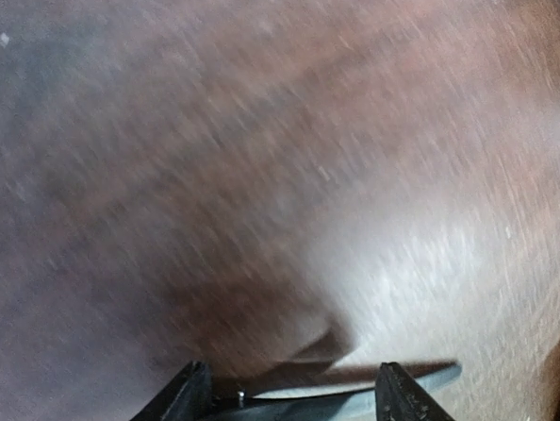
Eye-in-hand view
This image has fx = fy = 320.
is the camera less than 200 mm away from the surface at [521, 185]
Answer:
Yes
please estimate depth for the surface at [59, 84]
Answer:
77 mm
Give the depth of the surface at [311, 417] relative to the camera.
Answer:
102 mm
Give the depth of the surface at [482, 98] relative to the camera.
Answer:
105 mm
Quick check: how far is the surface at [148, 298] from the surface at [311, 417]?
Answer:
74 mm
